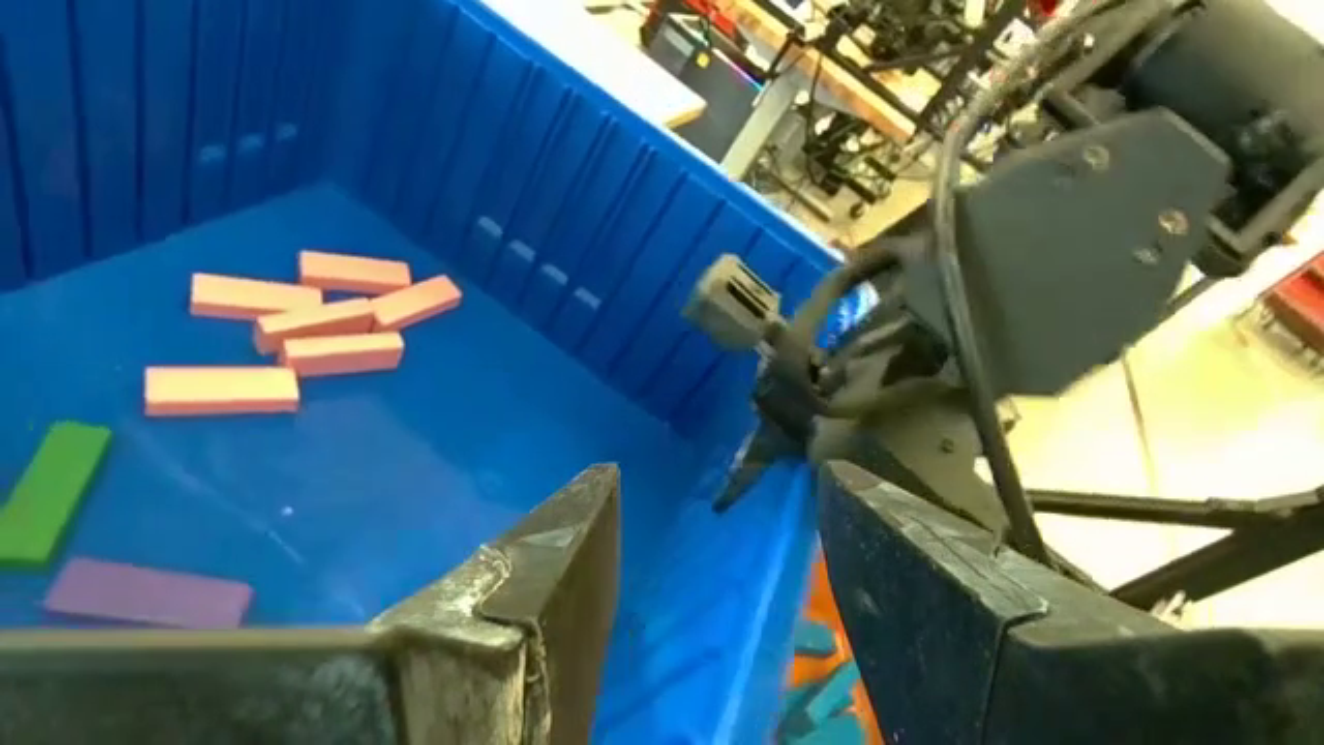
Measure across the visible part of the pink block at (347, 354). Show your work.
Real span ≈ 6.1 cm
Edge pixels: (282, 359), (401, 350)
Apparent span = sqrt((401 - 282)^2 + (359 - 350)^2) = 119 px
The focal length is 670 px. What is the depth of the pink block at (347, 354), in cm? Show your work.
Depth = focal length * real span / apparent span = 670 * 6.1 / 119 = 34.3 cm
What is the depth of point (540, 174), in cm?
42.1
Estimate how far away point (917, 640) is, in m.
0.07
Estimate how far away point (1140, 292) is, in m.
0.17
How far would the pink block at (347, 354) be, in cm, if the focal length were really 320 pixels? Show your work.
Depth = focal length * real span / apparent span = 320 * 6.1 / 119 = 16.4 cm
